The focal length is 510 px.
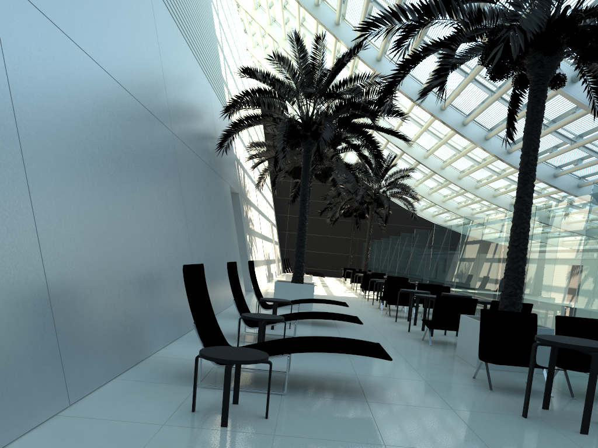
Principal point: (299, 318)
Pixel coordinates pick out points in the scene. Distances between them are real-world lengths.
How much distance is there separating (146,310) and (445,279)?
11251 millimetres

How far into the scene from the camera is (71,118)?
15.4 ft

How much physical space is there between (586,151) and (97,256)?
1577 centimetres

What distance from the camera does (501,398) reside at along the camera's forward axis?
547 centimetres

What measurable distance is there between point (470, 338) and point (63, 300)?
5.50 m

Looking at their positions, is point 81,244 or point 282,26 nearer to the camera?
point 81,244

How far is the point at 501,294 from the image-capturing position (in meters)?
7.53

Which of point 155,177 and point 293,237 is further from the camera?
point 293,237

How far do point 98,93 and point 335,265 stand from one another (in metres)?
32.6

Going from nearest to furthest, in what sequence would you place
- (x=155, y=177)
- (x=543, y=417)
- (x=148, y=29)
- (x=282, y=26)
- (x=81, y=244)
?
(x=81, y=244) → (x=543, y=417) → (x=155, y=177) → (x=148, y=29) → (x=282, y=26)

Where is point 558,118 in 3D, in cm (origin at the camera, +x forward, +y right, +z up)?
(1511, 770, 594)

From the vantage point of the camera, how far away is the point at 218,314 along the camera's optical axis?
10392 millimetres

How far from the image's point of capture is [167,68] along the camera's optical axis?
28.9 ft

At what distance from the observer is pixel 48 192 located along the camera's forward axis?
4084 millimetres

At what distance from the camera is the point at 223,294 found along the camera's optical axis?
1153 cm

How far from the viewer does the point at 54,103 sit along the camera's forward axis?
4391mm

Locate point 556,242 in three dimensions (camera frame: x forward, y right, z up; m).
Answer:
(8.66, 4.38, 1.30)

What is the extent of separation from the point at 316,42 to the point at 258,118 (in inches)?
87.6

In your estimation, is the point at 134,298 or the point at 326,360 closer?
the point at 134,298

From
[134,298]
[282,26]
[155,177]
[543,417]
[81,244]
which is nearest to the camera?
[81,244]

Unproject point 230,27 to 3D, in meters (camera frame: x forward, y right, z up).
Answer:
(21.32, -2.87, 12.20)

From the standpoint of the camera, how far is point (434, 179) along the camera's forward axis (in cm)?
2753

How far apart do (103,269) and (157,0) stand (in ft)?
20.7
